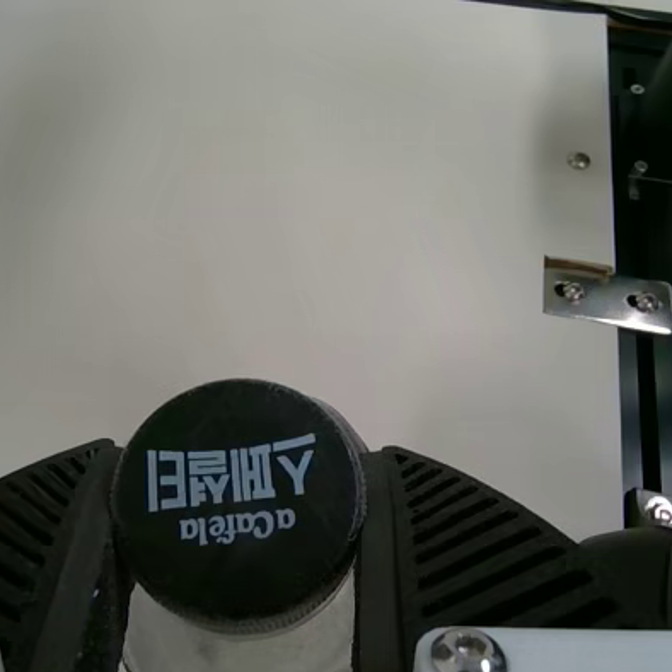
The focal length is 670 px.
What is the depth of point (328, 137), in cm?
40.6
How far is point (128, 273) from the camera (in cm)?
35.9
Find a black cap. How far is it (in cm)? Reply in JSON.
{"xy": [237, 490], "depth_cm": 10.4}
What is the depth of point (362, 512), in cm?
10.4
